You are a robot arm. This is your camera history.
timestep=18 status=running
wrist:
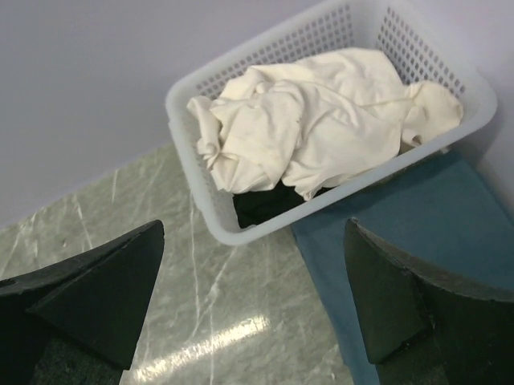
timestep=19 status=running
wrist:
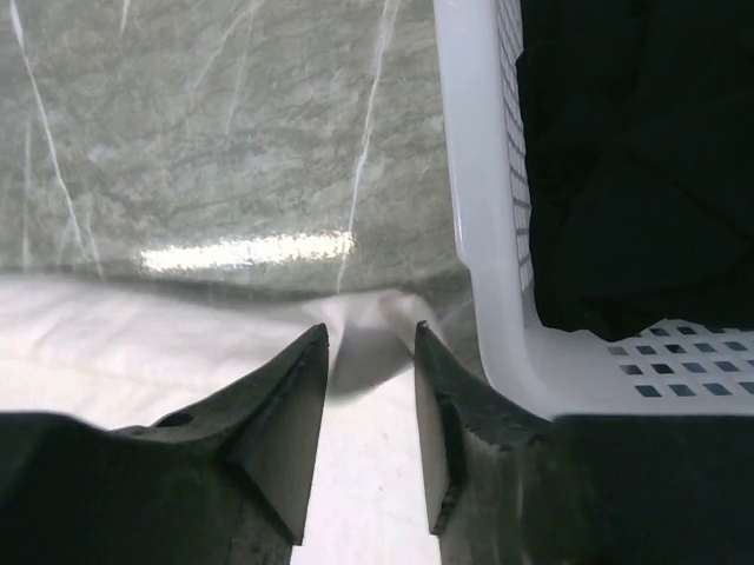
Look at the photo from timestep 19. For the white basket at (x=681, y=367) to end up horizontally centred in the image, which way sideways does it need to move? Left.
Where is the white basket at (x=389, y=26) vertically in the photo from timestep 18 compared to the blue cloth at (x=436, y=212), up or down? Up.
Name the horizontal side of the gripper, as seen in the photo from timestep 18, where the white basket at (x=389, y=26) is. Right.
